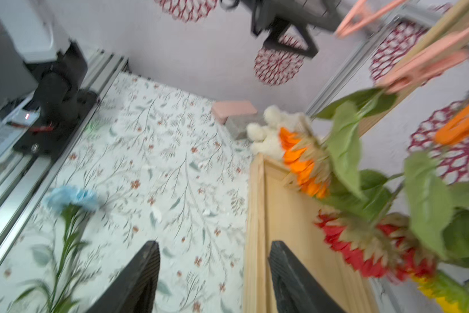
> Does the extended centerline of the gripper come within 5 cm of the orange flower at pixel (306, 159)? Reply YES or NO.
NO.
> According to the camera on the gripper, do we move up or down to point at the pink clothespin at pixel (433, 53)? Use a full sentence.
To point right at the pink clothespin at pixel (433, 53), the image-frame shift for the gripper is up.
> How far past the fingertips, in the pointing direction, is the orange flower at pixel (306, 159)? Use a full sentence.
Measured along the approach axis, the fingertips are short of the orange flower at pixel (306, 159) by 11.4 cm.
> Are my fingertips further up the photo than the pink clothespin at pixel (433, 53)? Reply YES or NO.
NO.
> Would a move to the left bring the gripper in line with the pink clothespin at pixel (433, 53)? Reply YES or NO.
NO.
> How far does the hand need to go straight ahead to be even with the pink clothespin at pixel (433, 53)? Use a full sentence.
The forward offset of the pink clothespin at pixel (433, 53) from the gripper's fingertips along the gripper's axis is 12.6 cm.
